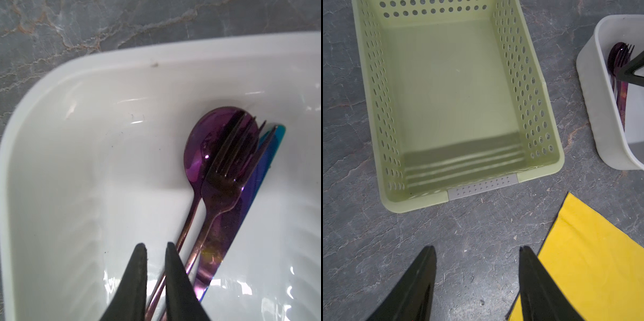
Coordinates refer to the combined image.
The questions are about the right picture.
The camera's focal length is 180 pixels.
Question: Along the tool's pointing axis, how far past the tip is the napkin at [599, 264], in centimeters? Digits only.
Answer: 11.7

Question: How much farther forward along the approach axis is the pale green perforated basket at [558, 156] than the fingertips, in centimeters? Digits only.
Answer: 13.3

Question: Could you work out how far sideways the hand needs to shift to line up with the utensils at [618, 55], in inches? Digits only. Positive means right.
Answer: 10.7

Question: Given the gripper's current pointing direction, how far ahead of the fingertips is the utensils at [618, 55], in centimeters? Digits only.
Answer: 31.7

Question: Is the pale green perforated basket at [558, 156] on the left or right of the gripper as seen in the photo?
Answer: right

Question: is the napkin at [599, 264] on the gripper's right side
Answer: Yes

